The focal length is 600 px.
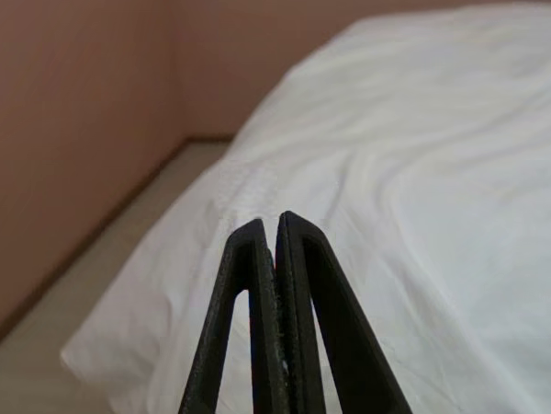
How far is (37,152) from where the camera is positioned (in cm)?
153.5

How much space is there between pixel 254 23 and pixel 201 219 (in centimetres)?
218.4

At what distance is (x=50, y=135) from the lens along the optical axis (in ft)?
5.272

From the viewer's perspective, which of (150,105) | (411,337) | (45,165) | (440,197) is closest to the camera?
(411,337)

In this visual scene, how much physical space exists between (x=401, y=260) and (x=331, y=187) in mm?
109

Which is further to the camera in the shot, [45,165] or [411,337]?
[45,165]

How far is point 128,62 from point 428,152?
171.3 centimetres

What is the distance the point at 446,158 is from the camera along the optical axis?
22.68 inches

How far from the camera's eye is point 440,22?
1.590 meters

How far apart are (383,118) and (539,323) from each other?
0.339 metres

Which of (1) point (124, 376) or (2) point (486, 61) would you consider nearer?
(1) point (124, 376)

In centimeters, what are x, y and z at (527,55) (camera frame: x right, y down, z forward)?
(42.3, -25.2, 107.7)

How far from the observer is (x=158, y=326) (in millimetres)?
535

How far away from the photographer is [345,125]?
69.5 centimetres

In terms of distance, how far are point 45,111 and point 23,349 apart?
639 mm

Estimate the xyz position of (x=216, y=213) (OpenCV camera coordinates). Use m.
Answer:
(-0.055, 0.007, 0.544)

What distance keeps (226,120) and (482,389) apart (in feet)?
8.109

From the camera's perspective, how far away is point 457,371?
0.413 m

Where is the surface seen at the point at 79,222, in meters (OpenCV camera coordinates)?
(-0.596, 0.046, 1.768)

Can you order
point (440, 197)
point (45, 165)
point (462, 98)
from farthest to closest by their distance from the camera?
point (45, 165) → point (462, 98) → point (440, 197)

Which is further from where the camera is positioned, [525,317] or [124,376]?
[124,376]

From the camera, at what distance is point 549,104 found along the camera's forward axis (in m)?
0.774

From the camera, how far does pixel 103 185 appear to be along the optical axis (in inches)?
75.72
